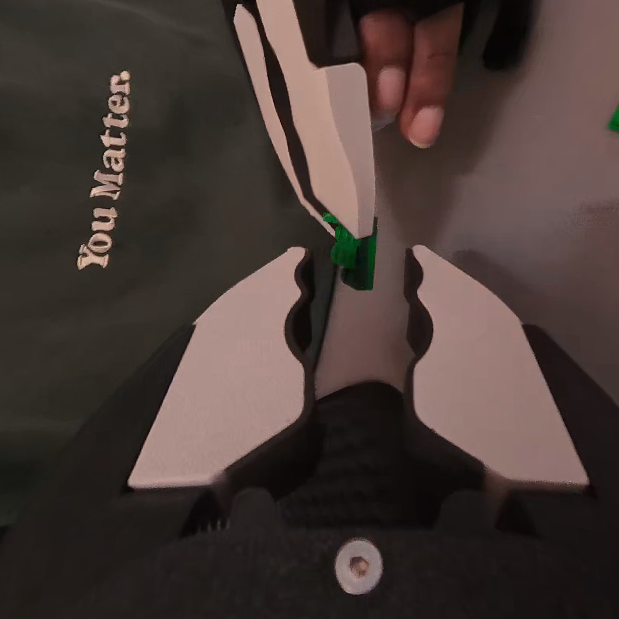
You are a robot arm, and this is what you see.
How far does the camera sit from the spot at (358, 425)? Roughly is fine.
=> It's about 23 centimetres away.
Out of the spot at (241, 495) and the spot at (50, 8), which one is the farther away?
=> The spot at (50, 8) is more distant.
Distance of the spot at (149, 128) from the lens? Roughly is fine.
=> Its depth is about 27 centimetres.
Can you tell if the spot at (209, 431) is closer to the camera than the spot at (401, 39)?
=> Yes.
If I'm looking through this camera, how far away is the spot at (204, 544)? Roughly is fine.
=> The spot at (204, 544) sits about 6 centimetres away.
